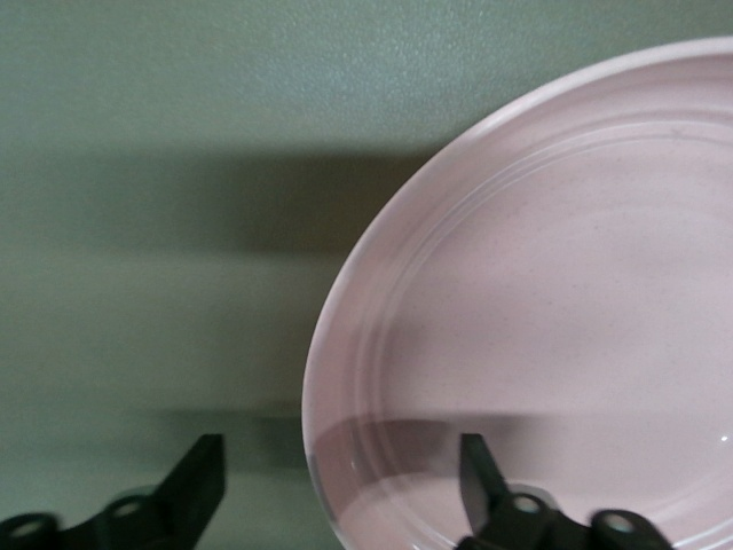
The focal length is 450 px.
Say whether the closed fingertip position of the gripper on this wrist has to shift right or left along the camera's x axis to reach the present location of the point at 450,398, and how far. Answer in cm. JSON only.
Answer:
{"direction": "right", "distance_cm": 3.7}

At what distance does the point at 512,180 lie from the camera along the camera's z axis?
12.3 centimetres

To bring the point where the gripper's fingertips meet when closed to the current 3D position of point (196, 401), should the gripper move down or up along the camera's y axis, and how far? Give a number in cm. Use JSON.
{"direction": "up", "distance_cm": 2.0}

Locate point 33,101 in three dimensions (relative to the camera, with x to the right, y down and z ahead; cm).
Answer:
(-9.4, -5.0, 12.3)

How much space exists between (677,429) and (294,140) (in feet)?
0.514

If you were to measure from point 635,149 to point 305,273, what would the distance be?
100mm

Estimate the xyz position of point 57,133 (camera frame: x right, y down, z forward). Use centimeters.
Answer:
(-8.9, -4.2, 12.5)

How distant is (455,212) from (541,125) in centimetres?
3.2

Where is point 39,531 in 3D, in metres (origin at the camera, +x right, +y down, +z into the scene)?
(-0.073, 0.055, 0.097)

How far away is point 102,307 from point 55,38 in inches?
3.05

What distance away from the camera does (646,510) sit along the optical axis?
0.159 metres

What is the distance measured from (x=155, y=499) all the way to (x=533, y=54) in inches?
6.03

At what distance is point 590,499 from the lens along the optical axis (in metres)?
0.158

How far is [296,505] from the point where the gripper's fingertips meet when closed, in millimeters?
30

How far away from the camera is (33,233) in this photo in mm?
135

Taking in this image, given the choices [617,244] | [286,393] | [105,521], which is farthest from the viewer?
[286,393]

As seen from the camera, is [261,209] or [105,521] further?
[261,209]

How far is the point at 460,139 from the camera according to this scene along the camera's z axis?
4.44 inches

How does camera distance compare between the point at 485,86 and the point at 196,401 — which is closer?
the point at 485,86

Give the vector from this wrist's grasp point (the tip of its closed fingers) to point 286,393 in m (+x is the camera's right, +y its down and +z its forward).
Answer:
(-0.018, -0.023, -0.012)

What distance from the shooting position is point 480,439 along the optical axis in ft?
0.474

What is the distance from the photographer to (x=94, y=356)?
148 mm

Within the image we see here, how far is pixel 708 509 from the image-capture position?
15.7 cm

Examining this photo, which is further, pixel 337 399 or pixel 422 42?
pixel 337 399

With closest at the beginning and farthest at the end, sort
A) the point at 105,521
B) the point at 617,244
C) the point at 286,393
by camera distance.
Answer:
the point at 105,521 < the point at 617,244 < the point at 286,393

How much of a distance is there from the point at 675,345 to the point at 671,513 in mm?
67

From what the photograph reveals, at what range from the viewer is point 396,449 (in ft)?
0.506
